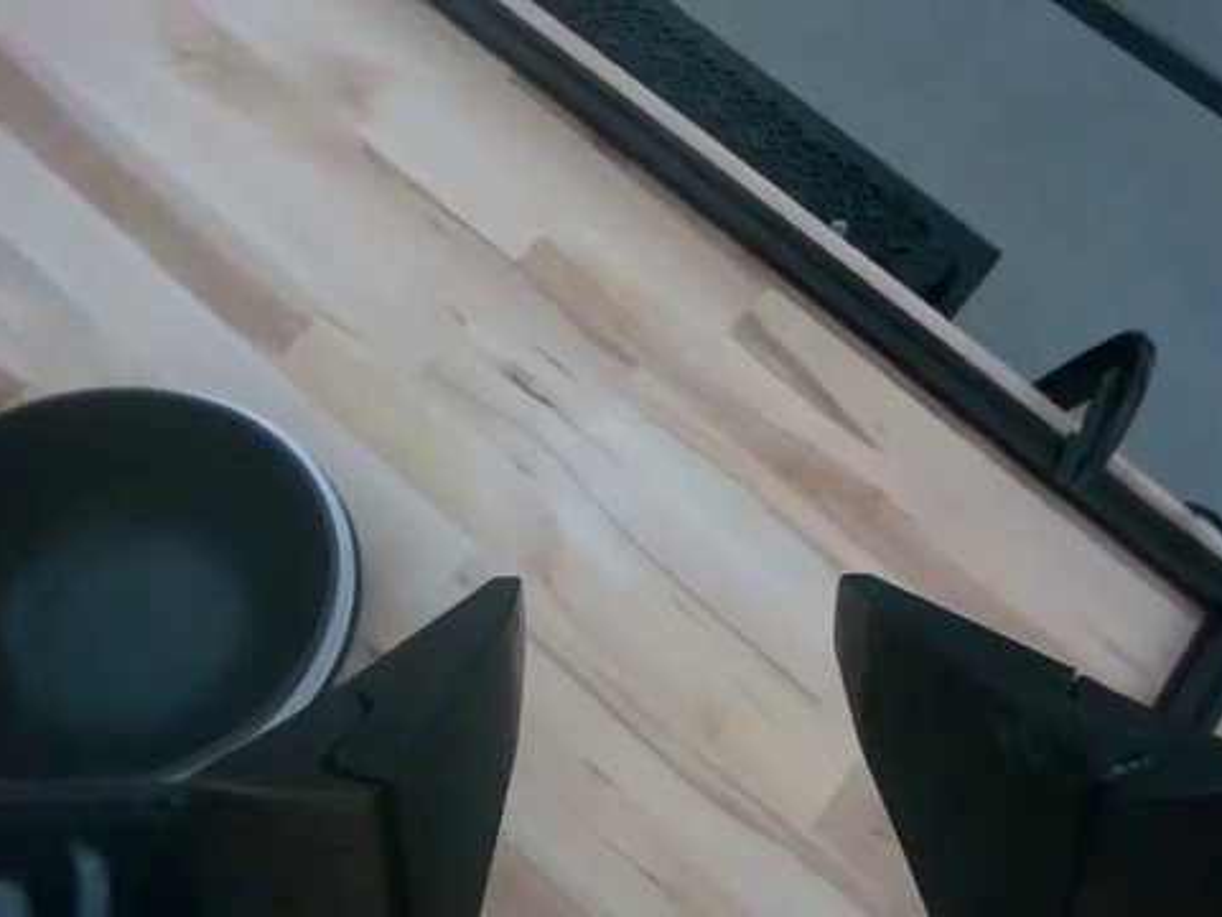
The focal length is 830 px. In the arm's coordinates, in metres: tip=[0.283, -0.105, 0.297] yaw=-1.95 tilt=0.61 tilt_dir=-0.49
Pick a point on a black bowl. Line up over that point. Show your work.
Black bowl: at (98, 594)
Where the gripper would land: (577, 655)
Offset right in the image: about -0.193 m
Offset up in the image: about 0.020 m
Image right, in the arm's axes = (cos(yaw), sin(yaw)) = (cos(-1.95), sin(-1.95)) = (-0.370, -0.929)
Image up, in the arm's axes = (-sin(yaw), cos(yaw)) = (0.929, -0.370)
Move = offset right * image right + offset up * image up = -0.193 * (-0.370, -0.929) + 0.020 * (0.929, -0.370) = (0.090, 0.172) m
Goal = tip + move = (0.283, -0.105) + (0.090, 0.172) = (0.373, 0.067) m
Distance to move = sqrt(0.090^2 + 0.172^2) = 0.194 m
Already lined up (within 0.02 m)? 0.194 >= 0.02, so no
